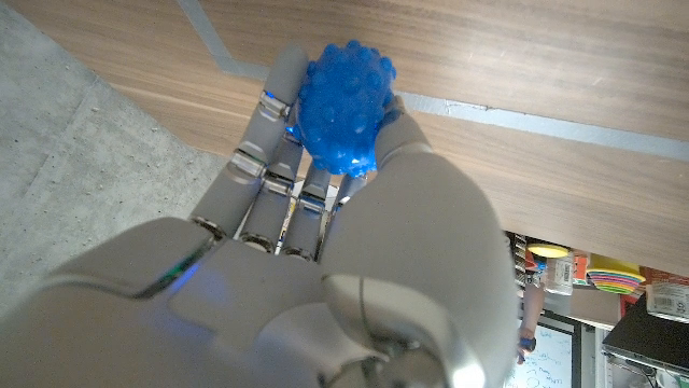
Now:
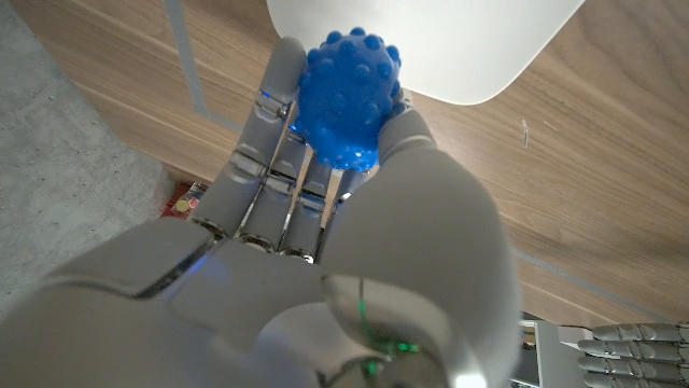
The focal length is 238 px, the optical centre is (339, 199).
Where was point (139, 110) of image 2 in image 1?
[174, 97]
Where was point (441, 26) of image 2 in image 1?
out of view
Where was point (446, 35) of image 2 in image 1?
out of view
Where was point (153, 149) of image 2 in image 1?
[215, 146]
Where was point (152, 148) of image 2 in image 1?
[213, 145]
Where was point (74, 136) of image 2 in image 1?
[138, 149]
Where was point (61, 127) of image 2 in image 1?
[120, 142]
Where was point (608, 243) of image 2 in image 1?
out of view
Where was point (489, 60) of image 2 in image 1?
out of view
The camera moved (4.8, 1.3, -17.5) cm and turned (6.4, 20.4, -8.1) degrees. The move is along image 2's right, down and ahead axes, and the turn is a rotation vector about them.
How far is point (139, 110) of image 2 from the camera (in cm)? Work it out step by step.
In image 1: (174, 97)
Lens distortion: small, but non-square pixels can throw off triangulation
Depth ≈ 40.5 cm
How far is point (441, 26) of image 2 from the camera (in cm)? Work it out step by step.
In image 1: out of view, so can't triangulate
Depth ≈ 17.5 cm
